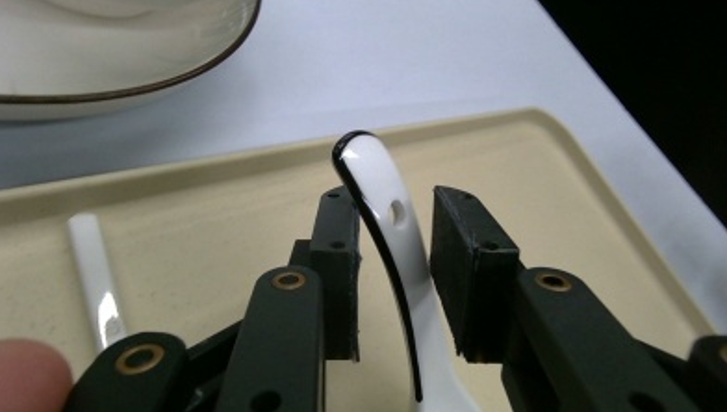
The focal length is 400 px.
> Need depth of the point at 395,201 from the camera. (Unit: cm)
Roughly 9.2cm from the viewpoint.
> In terms of distance to the camera, which is greater: the point at 586,121 or the curved handle @ 382,232?
My answer is the point at 586,121.
> How far back from the lens is the point at 395,392? (Unit: cm)
It's roughly 14.1cm from the lens.
